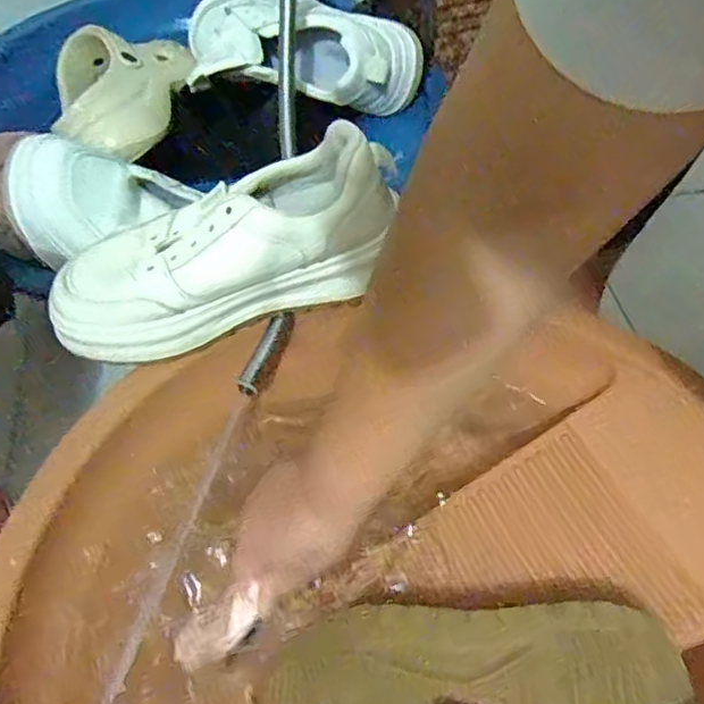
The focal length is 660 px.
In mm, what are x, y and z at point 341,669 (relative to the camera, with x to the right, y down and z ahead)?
(-7, 197, 405)

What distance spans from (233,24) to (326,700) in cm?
57.0

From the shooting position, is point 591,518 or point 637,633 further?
point 591,518

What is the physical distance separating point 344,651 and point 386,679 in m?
0.034

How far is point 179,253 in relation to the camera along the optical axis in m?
0.421

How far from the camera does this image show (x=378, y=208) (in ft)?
1.374

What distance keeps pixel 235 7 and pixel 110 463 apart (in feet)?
1.490

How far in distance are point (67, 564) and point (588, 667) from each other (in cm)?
31.0

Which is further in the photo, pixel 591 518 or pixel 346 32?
pixel 346 32

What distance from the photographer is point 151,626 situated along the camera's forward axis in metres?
0.422

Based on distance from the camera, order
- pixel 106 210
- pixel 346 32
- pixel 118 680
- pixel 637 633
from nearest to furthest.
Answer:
pixel 637 633 → pixel 118 680 → pixel 106 210 → pixel 346 32

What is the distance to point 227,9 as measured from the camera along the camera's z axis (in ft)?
2.099

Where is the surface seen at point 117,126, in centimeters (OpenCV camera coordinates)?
(-21.3, -20.4, 60.0)

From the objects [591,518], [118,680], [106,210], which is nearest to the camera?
[118,680]

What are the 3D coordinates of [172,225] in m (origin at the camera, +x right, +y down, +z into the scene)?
(-0.124, -0.087, 0.456)

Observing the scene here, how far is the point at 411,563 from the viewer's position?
44.9 cm

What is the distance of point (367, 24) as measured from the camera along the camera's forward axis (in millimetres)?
616

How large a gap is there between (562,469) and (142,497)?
0.289m

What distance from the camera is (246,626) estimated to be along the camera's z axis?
1.462 feet

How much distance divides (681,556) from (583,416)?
107mm

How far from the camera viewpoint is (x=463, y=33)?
2.684 ft

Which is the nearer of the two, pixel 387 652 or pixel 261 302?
pixel 387 652

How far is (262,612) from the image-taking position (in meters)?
0.447
